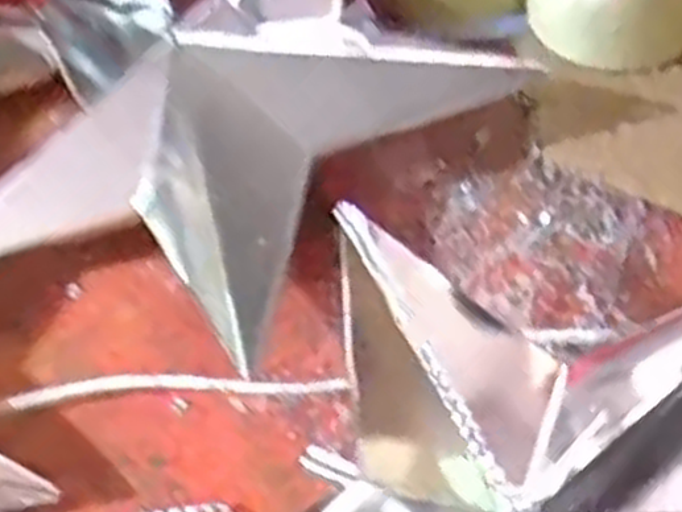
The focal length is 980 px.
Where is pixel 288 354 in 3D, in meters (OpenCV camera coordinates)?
(-0.018, 0.039, 0.402)

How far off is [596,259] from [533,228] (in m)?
0.030

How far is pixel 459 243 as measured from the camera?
0.408 metres

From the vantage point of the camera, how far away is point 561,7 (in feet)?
1.401

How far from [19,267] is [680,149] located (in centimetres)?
28.0

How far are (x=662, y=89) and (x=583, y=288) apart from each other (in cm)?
10.9

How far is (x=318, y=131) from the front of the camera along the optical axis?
0.406 metres

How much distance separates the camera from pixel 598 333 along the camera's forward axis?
365mm

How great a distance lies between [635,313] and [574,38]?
0.434 feet

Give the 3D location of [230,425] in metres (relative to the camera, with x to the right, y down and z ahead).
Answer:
(-0.039, 0.065, 0.388)

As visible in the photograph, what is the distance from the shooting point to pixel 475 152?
0.434 m

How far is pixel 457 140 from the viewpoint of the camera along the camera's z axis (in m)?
0.440

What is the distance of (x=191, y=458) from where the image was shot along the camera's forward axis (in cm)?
38.5

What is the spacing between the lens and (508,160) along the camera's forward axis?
0.426 meters

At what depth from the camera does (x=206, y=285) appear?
38.6cm

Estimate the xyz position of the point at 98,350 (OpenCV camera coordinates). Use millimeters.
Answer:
(-91, 39, 425)
